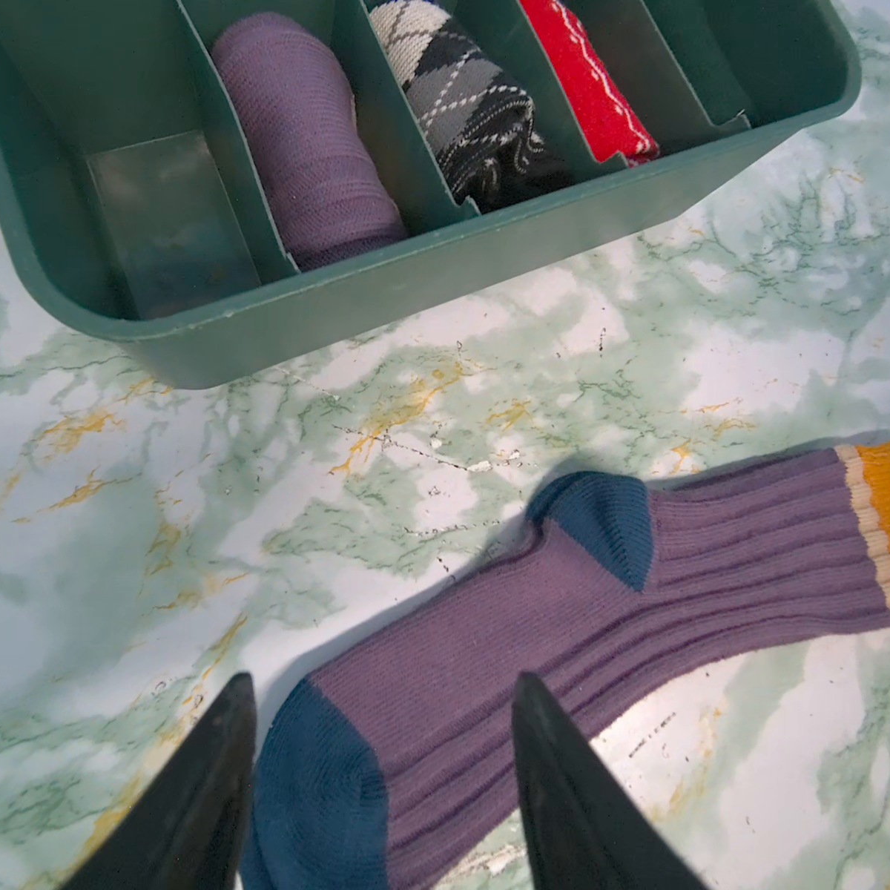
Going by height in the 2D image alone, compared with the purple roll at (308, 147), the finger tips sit lower.
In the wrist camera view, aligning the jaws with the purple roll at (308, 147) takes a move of 0.022 m to the left and 0.087 m up.
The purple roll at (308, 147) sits 0.167 m from the camera.
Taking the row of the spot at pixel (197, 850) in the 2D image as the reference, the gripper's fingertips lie above it.
